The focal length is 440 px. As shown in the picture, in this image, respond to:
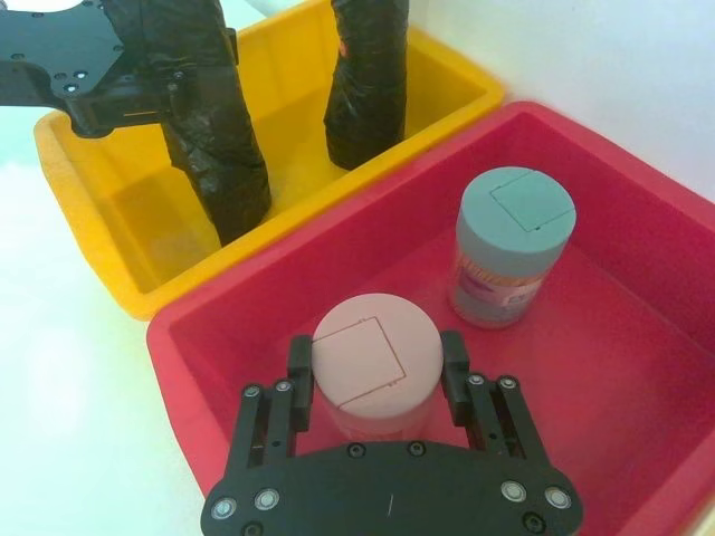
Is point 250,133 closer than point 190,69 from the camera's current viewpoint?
No

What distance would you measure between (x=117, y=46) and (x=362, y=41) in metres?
0.123

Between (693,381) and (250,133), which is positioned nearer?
(693,381)

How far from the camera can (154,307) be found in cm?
19.4

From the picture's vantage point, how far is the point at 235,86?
23.4 centimetres

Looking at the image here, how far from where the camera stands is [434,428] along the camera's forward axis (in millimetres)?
220

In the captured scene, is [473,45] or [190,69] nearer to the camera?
[190,69]

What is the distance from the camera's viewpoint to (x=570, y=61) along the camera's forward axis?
22.9 cm

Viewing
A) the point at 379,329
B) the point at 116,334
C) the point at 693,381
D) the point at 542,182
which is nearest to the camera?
the point at 379,329

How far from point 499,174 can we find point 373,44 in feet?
0.347

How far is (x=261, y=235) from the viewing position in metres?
0.210

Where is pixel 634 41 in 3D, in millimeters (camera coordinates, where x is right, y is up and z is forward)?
(125, 104, 199)

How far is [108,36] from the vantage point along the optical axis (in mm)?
213

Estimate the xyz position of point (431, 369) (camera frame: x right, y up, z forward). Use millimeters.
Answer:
(26, -37, 159)

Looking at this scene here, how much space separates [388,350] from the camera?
163mm

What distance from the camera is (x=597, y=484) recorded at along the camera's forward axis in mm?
195

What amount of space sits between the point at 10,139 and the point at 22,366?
21.6cm

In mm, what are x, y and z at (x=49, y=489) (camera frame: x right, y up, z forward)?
(-163, -117, 229)

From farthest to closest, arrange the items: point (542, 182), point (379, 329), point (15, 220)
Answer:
point (15, 220) → point (542, 182) → point (379, 329)

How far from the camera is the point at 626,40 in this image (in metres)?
0.201

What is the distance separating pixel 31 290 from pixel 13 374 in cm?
5.7

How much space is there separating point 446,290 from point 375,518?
0.176m

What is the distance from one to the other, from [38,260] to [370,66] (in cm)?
25.9
